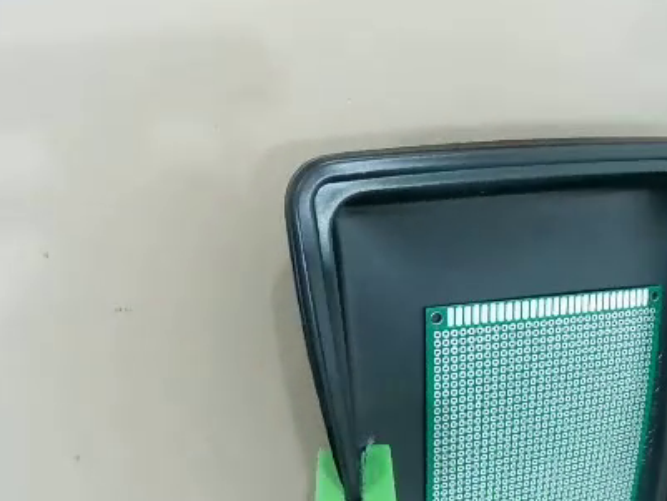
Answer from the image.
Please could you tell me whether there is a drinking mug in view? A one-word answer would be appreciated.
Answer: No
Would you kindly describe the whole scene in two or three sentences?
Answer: A black tray with a raised, rounded rim rests on a pale, mostly bare surface. Inside it lies a green perforated circuit board covered in rows of small holes. Bright green pieces, probably the gripper's fingertips, are at the tray's left rim near the bottom of the view.
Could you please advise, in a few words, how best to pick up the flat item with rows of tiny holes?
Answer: Grip it gently by its edges.
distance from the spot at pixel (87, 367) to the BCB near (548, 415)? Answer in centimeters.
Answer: 12.3 cm
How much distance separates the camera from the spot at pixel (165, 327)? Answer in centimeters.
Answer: 14.1 cm
